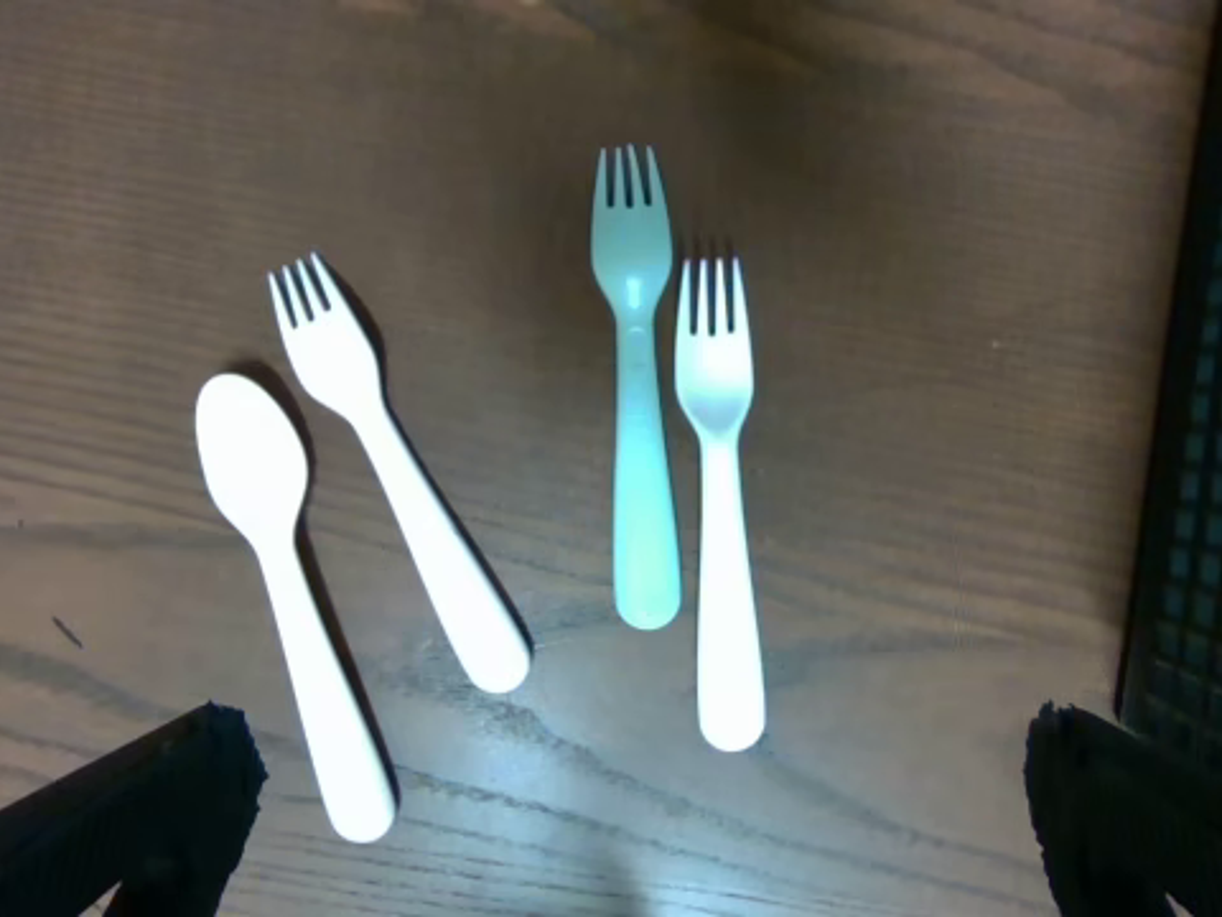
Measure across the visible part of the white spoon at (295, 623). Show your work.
Physical size: about 16.0 cm
Endpoints: (231, 374), (352, 840)
Size in pixels = sqrt((352 - 231)^2 + (840 - 374)^2) = 481 px
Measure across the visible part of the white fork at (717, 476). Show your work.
Physical size: about 15.2 cm
Endpoints: (711, 297), (728, 750)
Size in pixels = sqrt((728 - 711)^2 + (750 - 297)^2) = 453 px
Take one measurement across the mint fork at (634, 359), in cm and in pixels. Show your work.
Physical size: about 16.0 cm
Endpoints: (628, 149), (642, 627)
Size in pixels = sqrt((642 - 628)^2 + (627 - 149)^2) = 478 px
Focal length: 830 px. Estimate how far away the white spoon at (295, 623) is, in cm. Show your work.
Depth = focal length * physical size / size in pixels = 830 * 16.0 / 481 = 27.6 cm
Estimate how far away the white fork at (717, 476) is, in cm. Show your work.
Depth = focal length * physical size / size in pixels = 830 * 15.2 / 453 = 27.8 cm
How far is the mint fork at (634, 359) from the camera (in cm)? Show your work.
Depth = focal length * physical size / size in pixels = 830 * 16.0 / 478 = 27.8 cm
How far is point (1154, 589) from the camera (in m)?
0.268
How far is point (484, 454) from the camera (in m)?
0.278
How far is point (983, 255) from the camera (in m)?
0.278
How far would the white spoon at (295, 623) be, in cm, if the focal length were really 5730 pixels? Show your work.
Depth = focal length * physical size / size in pixels = 5730 * 16.0 / 481 = 190.6 cm
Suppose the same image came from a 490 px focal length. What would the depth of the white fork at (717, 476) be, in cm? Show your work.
Depth = focal length * physical size / size in pixels = 490 * 15.2 / 453 = 16.4 cm
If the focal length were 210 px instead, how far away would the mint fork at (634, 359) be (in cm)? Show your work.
Depth = focal length * physical size / size in pixels = 210 * 16.0 / 478 = 7.0 cm
